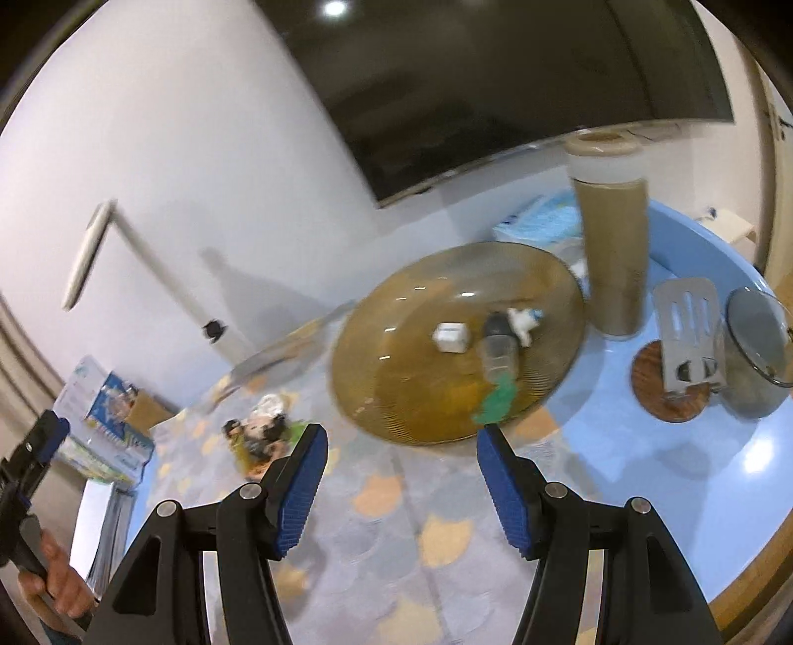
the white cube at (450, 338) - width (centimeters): 4.3
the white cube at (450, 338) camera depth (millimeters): 346
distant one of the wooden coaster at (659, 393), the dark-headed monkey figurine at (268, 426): dark-headed monkey figurine
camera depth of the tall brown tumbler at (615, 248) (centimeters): 19.8
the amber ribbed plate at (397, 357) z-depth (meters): 0.380
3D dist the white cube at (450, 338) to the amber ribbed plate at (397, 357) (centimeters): 7.3
